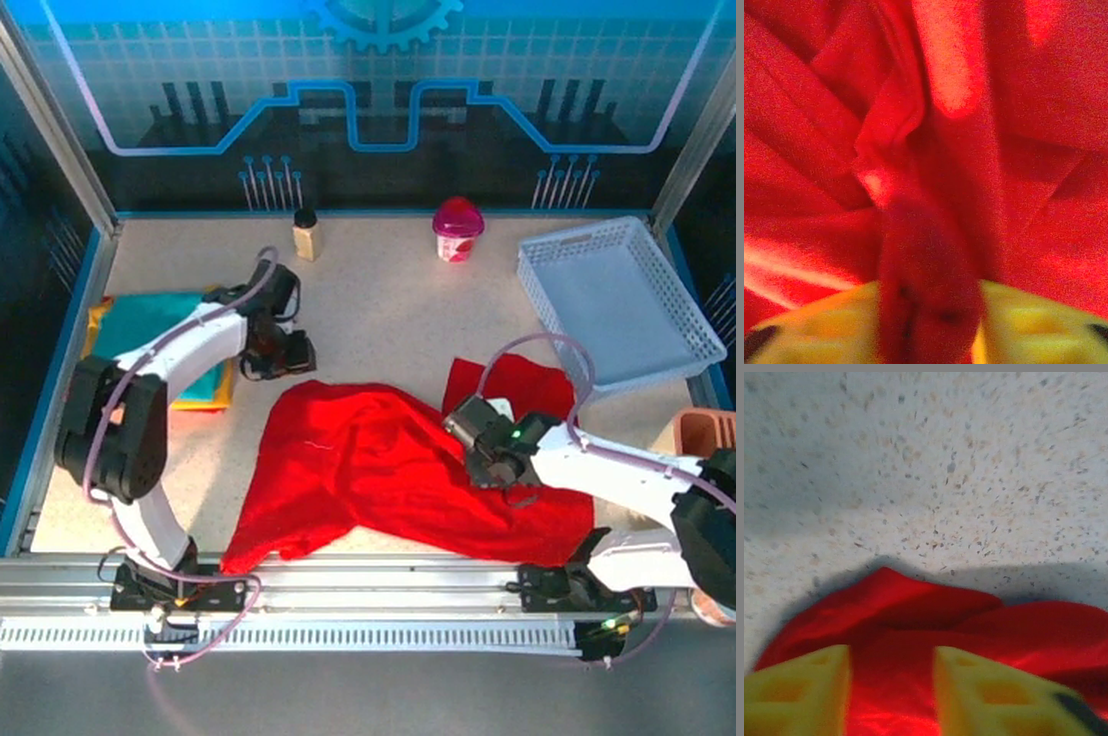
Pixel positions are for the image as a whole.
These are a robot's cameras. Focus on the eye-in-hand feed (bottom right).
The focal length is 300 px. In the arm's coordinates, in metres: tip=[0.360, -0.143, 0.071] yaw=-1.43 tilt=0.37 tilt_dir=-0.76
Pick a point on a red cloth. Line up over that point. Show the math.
Red cloth: pixel (948, 614)
Going straight down, the gripper lands at: (862, 605)
Offset right in the image: about 0.045 m
Offset up in the image: about -0.011 m
Image right, in the arm's axes = (cos(yaw), sin(yaw)) = (cos(-1.43), sin(-1.43)) = (0.140, -0.990)
Image up, in the arm's axes = (-sin(yaw), cos(yaw)) = (0.990, 0.140)
Move = offset right * image right + offset up * image up = 0.045 * (0.140, -0.990) + (-0.011) * (0.990, 0.140) = (-0.005, -0.046) m
New position = tip + move = (0.360, -0.143) + (-0.005, -0.046) = (0.355, -0.189) m
Distance to move = sqrt((-0.005)^2 + (-0.046)^2) = 0.046 m
Lined up already (within 0.02 m)? 0.046 >= 0.02, so no
